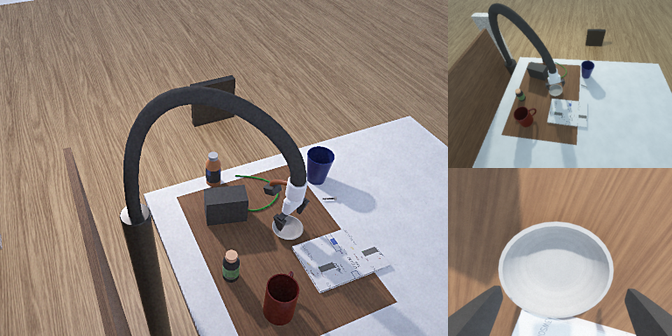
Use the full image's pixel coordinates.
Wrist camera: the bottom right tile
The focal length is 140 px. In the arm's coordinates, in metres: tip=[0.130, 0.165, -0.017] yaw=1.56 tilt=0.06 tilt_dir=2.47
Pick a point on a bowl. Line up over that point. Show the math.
Bowl: at (555, 270)
Where the gripper would land: (562, 264)
Gap right in the picture ≈ -0.006 m
Gap up in the picture ≈ -0.005 m
Picture right, in the arm's axes = (cos(yaw), sin(yaw)) = (cos(1.56), sin(1.56)) = (0.011, 1.000)
Picture up, in the arm's axes = (-sin(yaw), cos(yaw)) = (-1.000, 0.011)
Move = gap right * picture right + gap up * picture up = -0.006 * (0.011, 1.000) + (-0.005) * (-1.000, 0.011) = (0.005, -0.006) m
Target = tip + move = (0.130, 0.165) + (0.005, -0.006) = (0.135, 0.159) m
Length of the move = sqrt(0.005^2 + (-0.006)^2) = 0.008 m
Already lined up (within 0.02 m)? 0.008 < 0.02, so yes
